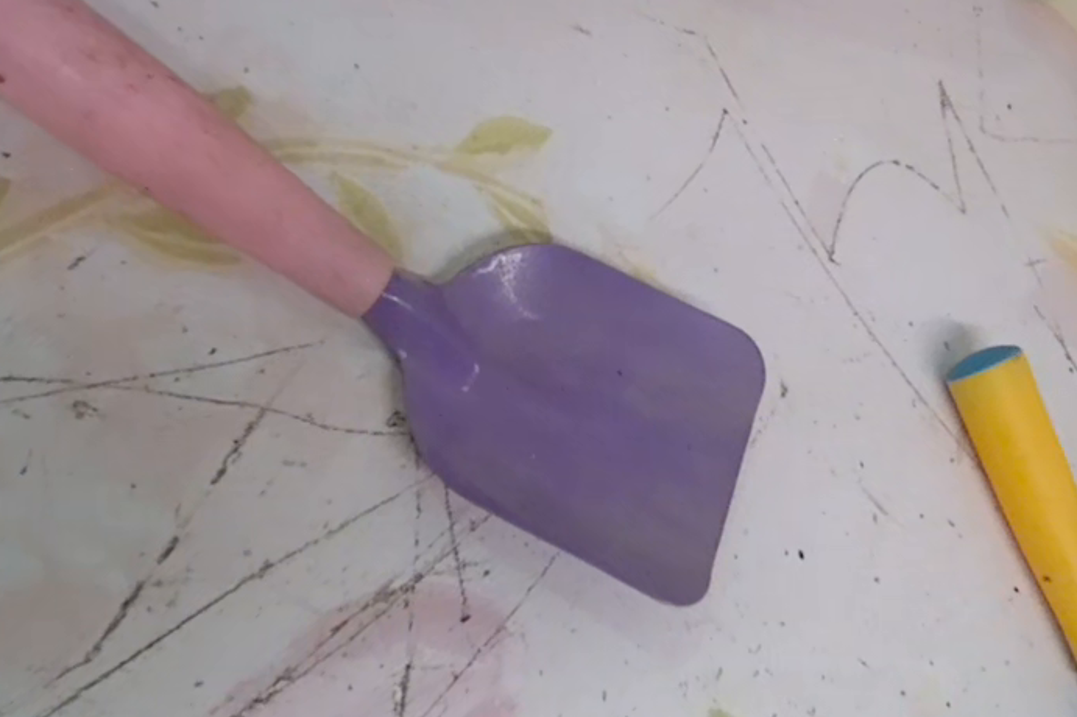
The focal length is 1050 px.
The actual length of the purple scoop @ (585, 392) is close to 9.9 centimeters.
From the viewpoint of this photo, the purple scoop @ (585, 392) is 26.7 centimeters away.
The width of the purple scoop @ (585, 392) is 6.7 centimeters.
